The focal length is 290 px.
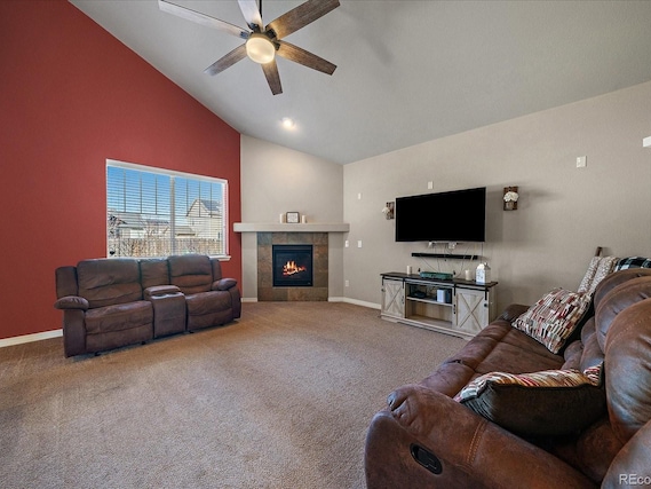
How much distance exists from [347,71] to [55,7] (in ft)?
12.4

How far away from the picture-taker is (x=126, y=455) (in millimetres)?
1653

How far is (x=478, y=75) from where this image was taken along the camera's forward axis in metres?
2.96

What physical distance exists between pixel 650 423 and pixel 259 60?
314 cm

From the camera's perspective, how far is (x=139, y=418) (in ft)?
6.52

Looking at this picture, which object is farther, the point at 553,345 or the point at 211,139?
the point at 211,139

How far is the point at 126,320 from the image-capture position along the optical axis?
3198 millimetres

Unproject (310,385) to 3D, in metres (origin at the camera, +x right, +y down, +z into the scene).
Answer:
(-0.12, 1.18, 2.41)

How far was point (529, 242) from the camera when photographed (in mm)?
3471

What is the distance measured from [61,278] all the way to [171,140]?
2.58 metres

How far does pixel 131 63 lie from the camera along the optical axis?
14.0 feet

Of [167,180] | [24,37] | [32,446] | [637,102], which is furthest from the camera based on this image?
[167,180]

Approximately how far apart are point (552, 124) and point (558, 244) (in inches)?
54.1

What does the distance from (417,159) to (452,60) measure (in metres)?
1.76

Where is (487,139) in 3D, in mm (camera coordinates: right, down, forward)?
(2131, -1383, 3769)

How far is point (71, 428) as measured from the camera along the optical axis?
188 cm

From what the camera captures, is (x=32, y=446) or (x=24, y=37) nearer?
(x=32, y=446)

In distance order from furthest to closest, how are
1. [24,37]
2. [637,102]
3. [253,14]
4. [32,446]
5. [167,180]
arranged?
[167,180]
[24,37]
[637,102]
[253,14]
[32,446]

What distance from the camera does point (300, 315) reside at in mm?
4617

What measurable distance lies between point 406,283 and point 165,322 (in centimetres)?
321

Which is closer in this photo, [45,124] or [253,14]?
[253,14]

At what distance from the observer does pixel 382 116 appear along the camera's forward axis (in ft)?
13.0

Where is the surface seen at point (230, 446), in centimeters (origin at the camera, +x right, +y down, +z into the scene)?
(-56, 119, 172)
